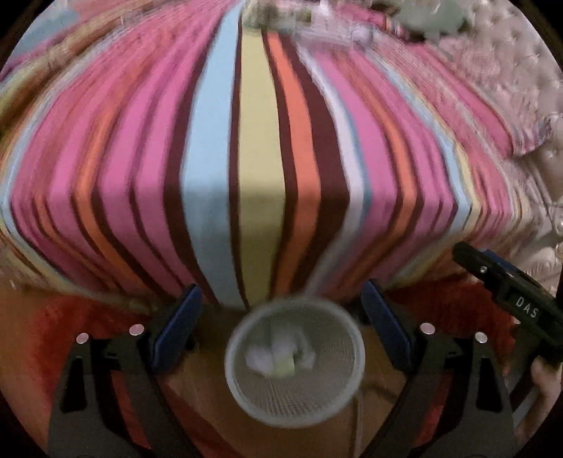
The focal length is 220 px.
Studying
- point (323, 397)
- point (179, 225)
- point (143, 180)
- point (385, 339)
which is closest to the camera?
point (385, 339)

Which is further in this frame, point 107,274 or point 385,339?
point 107,274

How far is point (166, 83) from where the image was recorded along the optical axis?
157mm

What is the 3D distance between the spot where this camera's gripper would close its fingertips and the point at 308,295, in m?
0.20

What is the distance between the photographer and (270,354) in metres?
0.44

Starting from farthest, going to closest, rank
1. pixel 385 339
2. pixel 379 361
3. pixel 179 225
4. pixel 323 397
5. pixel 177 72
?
pixel 379 361 → pixel 323 397 → pixel 177 72 → pixel 179 225 → pixel 385 339

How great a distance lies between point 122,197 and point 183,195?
5.0cm

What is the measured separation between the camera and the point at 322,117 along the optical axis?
16.8cm

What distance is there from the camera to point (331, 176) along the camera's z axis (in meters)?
0.15

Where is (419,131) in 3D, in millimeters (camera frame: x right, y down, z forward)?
(166, -118, 202)

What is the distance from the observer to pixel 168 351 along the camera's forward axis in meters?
0.07

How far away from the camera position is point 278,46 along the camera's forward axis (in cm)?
23.3

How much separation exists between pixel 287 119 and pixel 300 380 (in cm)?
52.3

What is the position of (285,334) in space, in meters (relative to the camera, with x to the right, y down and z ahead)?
(0.010, 0.258, 0.489)

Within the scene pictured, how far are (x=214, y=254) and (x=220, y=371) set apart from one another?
1.540 feet

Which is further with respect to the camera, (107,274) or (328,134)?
(107,274)

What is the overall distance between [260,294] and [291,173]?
0.19 metres

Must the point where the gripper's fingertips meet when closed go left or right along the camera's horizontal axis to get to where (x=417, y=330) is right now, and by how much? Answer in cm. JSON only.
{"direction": "right", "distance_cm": 5.4}

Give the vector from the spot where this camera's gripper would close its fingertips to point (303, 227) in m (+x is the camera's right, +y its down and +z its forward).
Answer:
(0.017, -0.037, 0.034)

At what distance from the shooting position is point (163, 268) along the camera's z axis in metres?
0.19

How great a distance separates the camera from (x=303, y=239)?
17.7 cm

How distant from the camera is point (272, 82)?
6.93 inches

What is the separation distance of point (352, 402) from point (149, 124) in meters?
0.77

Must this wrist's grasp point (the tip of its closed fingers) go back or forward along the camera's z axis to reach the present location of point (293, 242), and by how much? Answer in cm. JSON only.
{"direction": "forward", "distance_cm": 5.0}

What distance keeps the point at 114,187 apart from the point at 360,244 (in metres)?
0.21

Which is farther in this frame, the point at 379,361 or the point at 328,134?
the point at 379,361

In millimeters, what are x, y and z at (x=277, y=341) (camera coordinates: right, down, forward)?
(-10, 269, 474)
